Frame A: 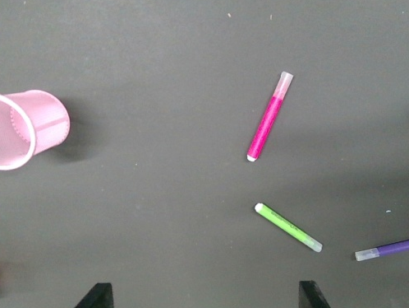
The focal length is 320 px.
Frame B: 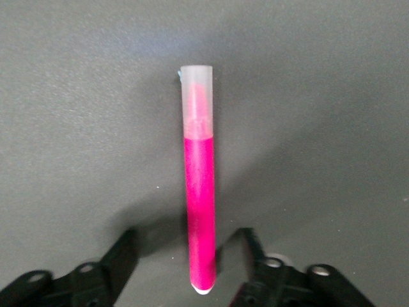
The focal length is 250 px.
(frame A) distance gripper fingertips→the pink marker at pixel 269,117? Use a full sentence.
The gap between the jaw tips and the pink marker at pixel 269,117 is about 33.3 cm.
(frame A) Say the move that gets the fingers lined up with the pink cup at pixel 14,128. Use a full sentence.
To line the gripper up with the pink cup at pixel 14,128, it should move 29.9 cm to the left and 11.3 cm up.
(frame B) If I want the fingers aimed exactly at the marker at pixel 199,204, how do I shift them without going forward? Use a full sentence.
In its own frame, the gripper should go toward the marker at pixel 199,204 by 0.6 cm to the right and 3.8 cm up.
